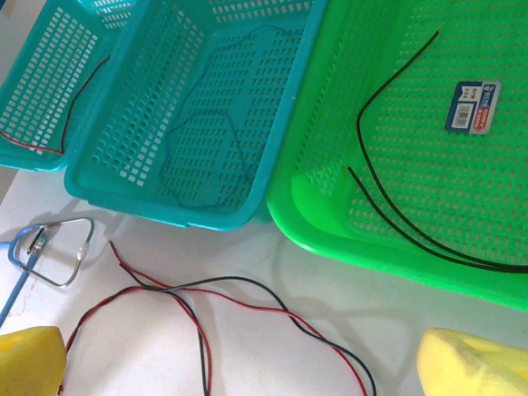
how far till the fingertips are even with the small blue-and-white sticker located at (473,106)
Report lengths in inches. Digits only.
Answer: 10.6
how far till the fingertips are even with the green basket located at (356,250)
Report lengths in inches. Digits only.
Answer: 5.4
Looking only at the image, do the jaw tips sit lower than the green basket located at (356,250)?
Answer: yes
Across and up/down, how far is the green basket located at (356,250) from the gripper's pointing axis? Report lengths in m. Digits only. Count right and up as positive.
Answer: [0.079, -0.056]
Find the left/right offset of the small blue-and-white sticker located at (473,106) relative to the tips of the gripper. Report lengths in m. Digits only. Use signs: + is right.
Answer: 0.214
